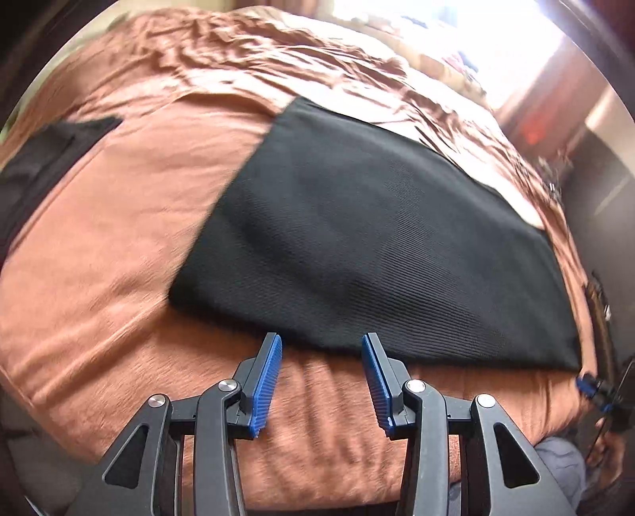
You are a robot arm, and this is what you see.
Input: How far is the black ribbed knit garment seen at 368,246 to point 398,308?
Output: 4.8 cm
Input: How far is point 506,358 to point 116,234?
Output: 32.5 cm
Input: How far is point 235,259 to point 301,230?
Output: 4.8 cm
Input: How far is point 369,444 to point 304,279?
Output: 10.1 cm
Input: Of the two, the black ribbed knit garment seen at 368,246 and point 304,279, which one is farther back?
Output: the black ribbed knit garment seen at 368,246
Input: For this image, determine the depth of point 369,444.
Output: 10.8 cm
